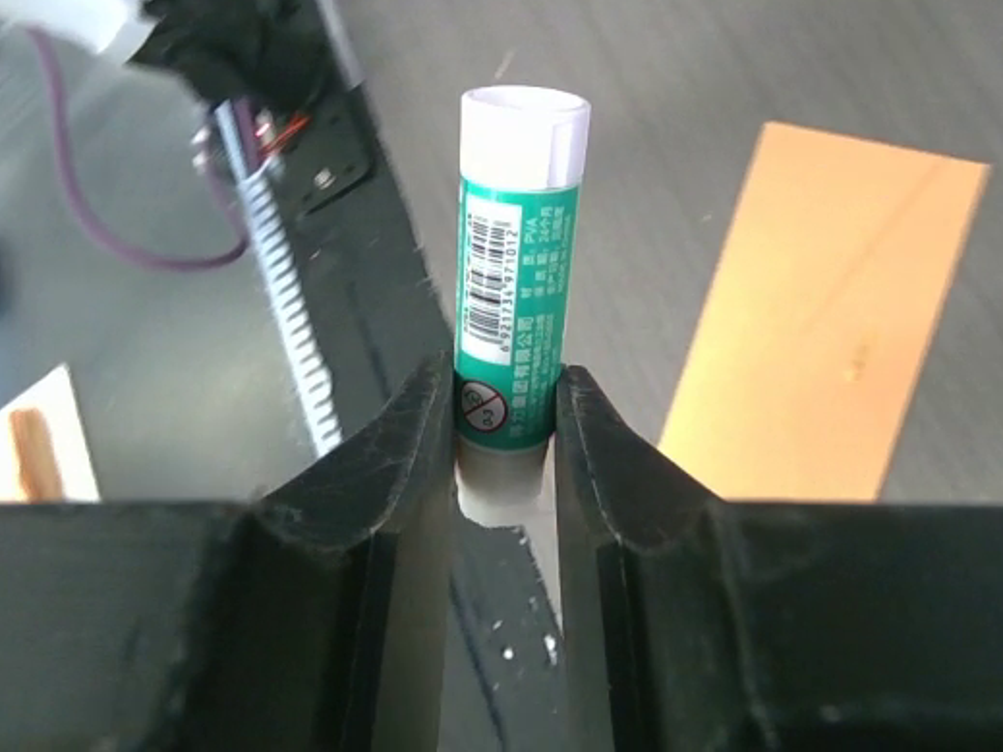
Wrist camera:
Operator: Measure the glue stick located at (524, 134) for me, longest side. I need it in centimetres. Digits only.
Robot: 7.7
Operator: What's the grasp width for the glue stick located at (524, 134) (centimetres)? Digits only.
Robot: 1.8
